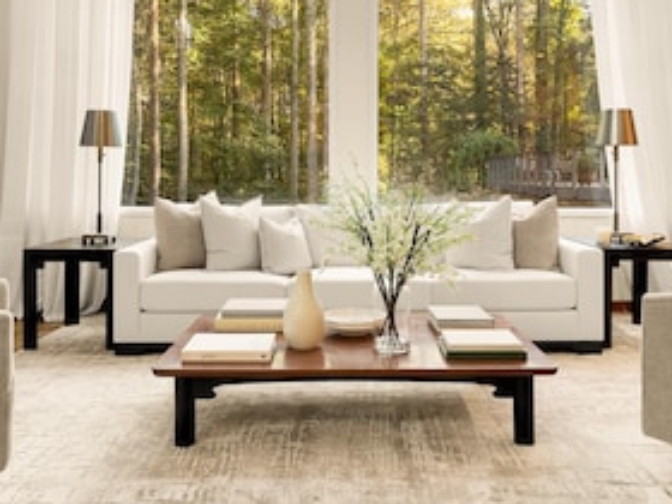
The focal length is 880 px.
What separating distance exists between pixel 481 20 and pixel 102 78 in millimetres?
2499

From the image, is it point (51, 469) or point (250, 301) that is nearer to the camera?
point (51, 469)

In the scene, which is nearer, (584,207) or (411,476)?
(411,476)

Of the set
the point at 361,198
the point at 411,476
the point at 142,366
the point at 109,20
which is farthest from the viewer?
the point at 109,20

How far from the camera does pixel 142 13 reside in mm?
5729

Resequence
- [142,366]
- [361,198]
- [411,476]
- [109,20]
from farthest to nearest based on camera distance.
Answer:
1. [109,20]
2. [142,366]
3. [361,198]
4. [411,476]

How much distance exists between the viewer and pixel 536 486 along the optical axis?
2677 mm

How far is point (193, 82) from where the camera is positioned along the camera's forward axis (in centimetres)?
577

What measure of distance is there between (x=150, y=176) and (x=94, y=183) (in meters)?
0.41

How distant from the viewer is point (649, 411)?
2670 mm

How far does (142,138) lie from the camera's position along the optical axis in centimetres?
576

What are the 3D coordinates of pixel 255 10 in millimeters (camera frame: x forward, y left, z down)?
(5735, 537, -1615)

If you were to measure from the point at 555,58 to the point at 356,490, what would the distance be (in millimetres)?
3927

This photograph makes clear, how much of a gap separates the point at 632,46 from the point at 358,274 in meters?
2.41

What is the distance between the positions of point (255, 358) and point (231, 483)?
438mm

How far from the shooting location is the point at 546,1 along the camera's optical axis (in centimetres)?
569

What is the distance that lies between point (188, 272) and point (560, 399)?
2033mm

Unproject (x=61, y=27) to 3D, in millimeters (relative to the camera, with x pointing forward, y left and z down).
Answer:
(5418, 1731, -1416)

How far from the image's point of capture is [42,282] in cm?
550

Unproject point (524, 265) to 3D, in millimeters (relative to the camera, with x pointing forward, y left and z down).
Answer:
(4768, -1023, 65)

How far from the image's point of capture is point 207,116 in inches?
228

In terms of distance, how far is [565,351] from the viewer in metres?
4.60

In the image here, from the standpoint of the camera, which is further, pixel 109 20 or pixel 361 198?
pixel 109 20
